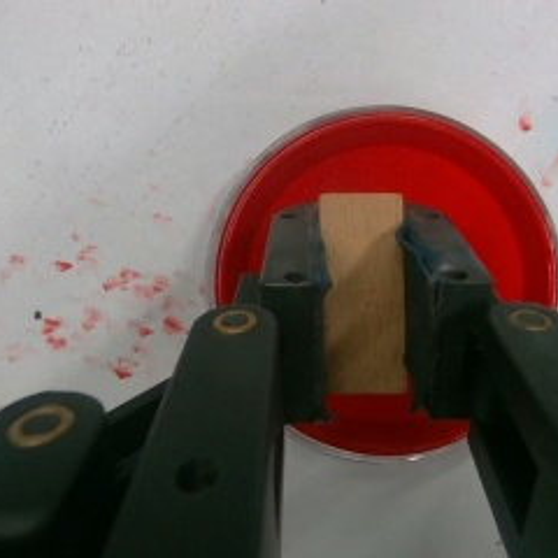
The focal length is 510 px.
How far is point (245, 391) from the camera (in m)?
0.063
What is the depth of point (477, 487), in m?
0.122
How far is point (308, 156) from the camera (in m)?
0.114
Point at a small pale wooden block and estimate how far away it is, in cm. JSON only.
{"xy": [359, 215], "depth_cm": 9.8}
